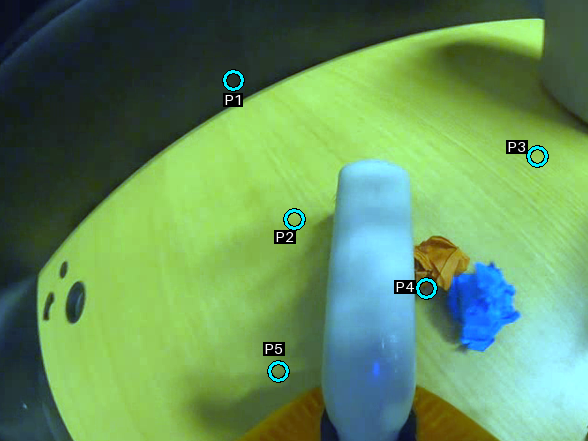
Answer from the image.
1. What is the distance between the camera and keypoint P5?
0.155 m
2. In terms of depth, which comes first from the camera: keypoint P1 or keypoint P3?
keypoint P3
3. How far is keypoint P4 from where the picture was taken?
0.149 m
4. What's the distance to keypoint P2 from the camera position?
0.210 m
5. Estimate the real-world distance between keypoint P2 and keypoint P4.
0.104 m
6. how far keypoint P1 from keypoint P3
0.314 m
